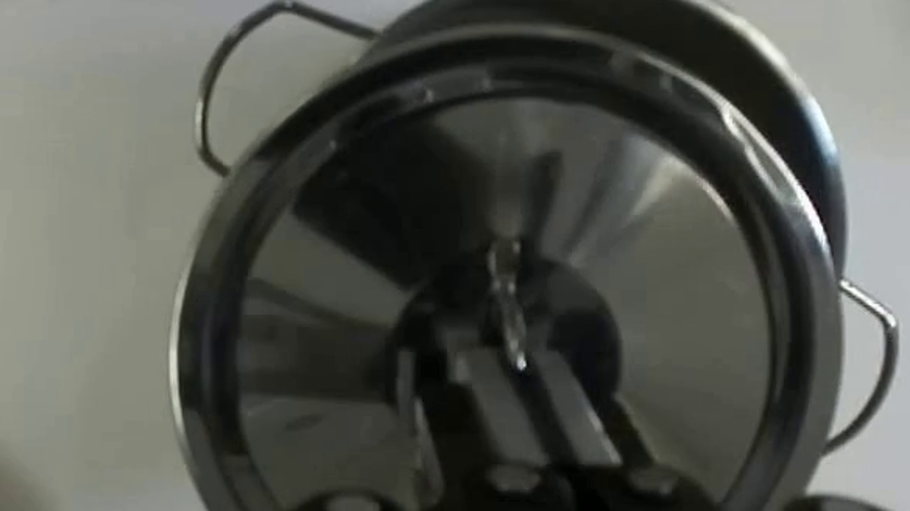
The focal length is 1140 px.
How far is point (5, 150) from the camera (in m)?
0.266
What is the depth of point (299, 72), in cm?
26.0
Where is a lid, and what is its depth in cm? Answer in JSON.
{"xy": [508, 136], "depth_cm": 17.9}
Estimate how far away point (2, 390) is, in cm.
27.8
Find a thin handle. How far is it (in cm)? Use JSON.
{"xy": [279, 8], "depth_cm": 25.6}
